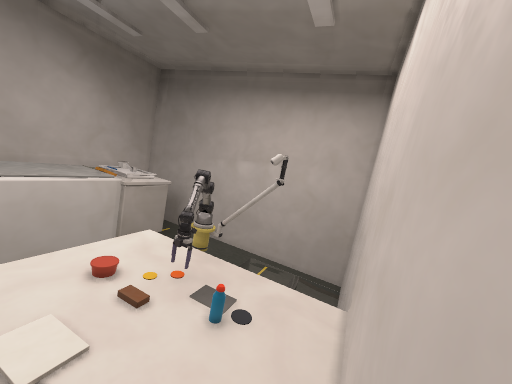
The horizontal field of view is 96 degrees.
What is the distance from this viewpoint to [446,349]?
0.19 meters

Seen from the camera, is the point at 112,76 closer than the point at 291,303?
No

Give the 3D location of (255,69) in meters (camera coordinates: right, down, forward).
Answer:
(-0.007, -1.752, 3.275)

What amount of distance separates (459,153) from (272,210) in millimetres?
3097

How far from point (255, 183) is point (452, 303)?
10.684ft

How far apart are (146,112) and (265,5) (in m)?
2.96

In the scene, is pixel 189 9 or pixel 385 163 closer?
pixel 385 163

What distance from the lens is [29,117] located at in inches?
106.33

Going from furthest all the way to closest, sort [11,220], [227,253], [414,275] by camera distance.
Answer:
[227,253] → [11,220] → [414,275]

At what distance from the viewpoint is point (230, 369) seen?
724mm

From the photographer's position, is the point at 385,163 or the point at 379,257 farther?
the point at 385,163

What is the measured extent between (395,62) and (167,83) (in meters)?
3.51

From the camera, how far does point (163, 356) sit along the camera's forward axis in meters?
0.72

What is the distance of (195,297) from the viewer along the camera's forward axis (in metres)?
1.02

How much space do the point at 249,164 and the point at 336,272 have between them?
6.336 feet

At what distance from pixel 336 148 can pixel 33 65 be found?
3.71m

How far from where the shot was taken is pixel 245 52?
2806mm

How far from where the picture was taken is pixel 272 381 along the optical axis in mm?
712

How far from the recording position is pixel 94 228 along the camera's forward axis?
106.93 inches

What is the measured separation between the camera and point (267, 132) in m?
3.33

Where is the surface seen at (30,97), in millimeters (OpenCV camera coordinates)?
(-2628, -1101, 2668)

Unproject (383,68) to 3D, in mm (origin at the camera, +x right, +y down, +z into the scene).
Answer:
(1411, -1367, 2534)

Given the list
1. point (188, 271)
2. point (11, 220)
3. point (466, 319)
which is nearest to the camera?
point (466, 319)
